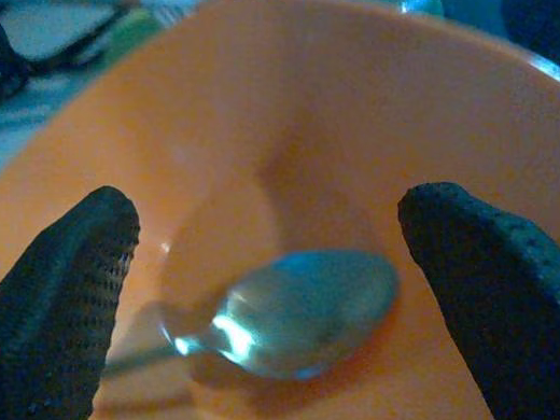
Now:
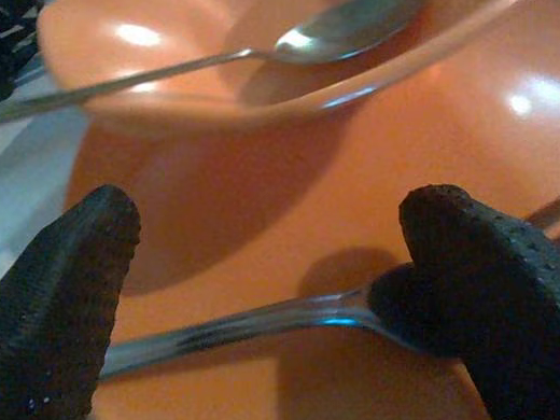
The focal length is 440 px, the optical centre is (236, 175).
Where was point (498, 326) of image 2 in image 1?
on the gripper
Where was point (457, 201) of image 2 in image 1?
on the gripper
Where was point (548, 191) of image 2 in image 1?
out of view
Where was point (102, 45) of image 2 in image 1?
hidden
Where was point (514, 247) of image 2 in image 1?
on the gripper
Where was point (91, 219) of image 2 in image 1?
on the gripper
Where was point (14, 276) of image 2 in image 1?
on the gripper
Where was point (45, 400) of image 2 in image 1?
on the gripper
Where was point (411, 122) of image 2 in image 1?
out of view
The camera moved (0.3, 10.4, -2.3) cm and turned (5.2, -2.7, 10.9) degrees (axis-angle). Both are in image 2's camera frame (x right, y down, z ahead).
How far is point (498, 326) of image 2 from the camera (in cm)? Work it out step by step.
In image 1: it moves with the camera, so can't triangulate
Depth by eye ≈ 7.0 cm
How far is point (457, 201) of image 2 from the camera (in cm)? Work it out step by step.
In image 1: it moves with the camera, so can't triangulate
Depth by eye ≈ 8.4 cm
